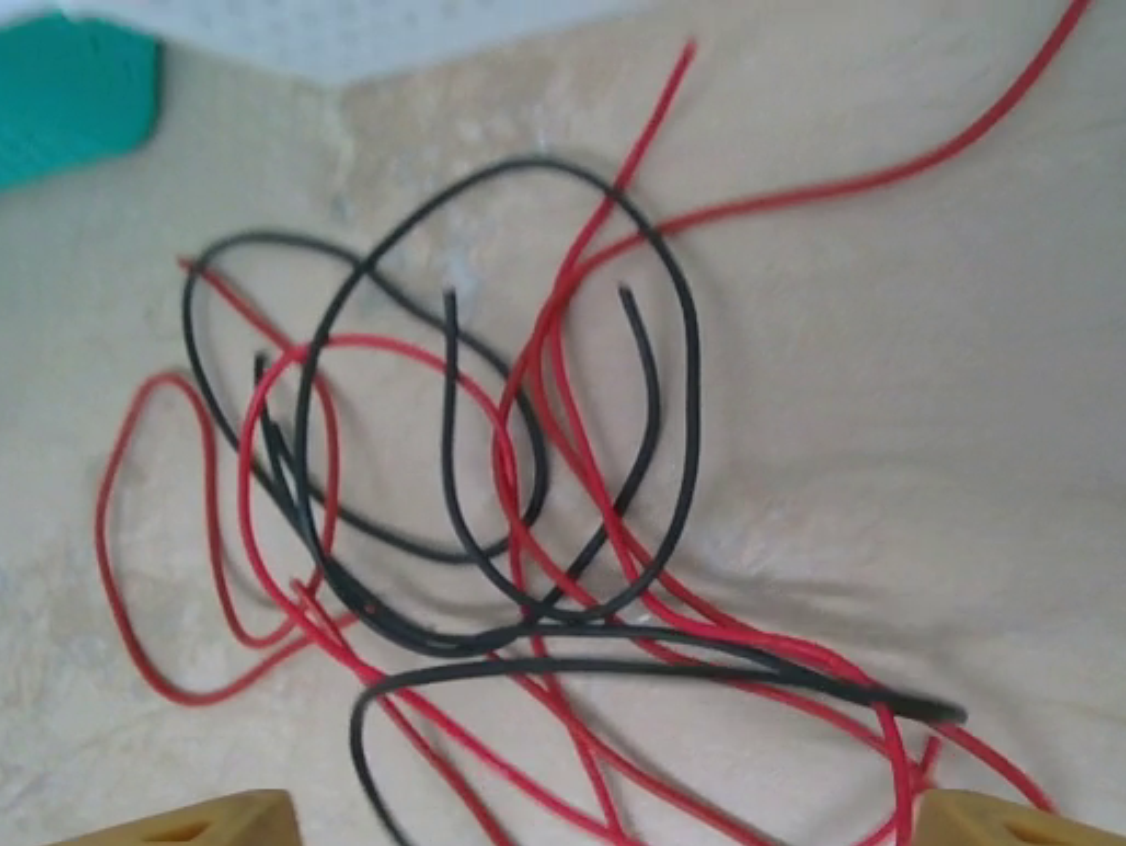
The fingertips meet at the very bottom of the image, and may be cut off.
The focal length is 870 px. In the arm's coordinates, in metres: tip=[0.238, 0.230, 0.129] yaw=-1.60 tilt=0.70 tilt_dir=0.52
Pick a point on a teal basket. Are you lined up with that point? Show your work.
Teal basket: pixel (18, 104)
Going straight down, the gripper lands at: (810, 719)
Offset right in the image ≈ -0.219 m
Offset up in the image ≈ 0.177 m
Image right, in the arm's axes = (cos(yaw), sin(yaw)) = (cos(-1.60), sin(-1.60)) = (-0.029, -1.000)
Image up, in the arm's axes = (-sin(yaw), cos(yaw)) = (1.000, -0.029)
Move = offset right · image right + offset up · image up = -0.219 · (-0.029, -1.000) + 0.177 · (1.000, -0.029) = (0.183, 0.214) m
Goal = tip + move = (0.238, 0.230) + (0.183, 0.214) = (0.421, 0.444) m
Length of the move = √(0.183² + 0.214²) = 0.282 m
Lined up (within 0.02 m)? 0.282 ≥ 0.02, so no
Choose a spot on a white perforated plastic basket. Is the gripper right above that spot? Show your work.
White perforated plastic basket: pixel (329, 42)
Going straight down, the gripper lands at: (810, 719)
Offset right in the image ≈ -0.115 m
Offset up in the image ≈ 0.177 m
Image right, in the arm's axes = (cos(yaw), sin(yaw)) = (cos(-1.60), sin(-1.60)) = (-0.029, -1.000)
Image up, in the arm's axes = (-sin(yaw), cos(yaw)) = (1.000, -0.029)
Move = offset right · image right + offset up · image up = -0.115 · (-0.029, -1.000) + 0.177 · (1.000, -0.029) = (0.180, 0.110) m
Goal = tip + move = (0.238, 0.230) + (0.180, 0.110) = (0.418, 0.340) m
Length of the move = √(0.180² + 0.110²) = 0.211 m
Lined up (within 0.02 m)? 0.211 ≥ 0.02, so no
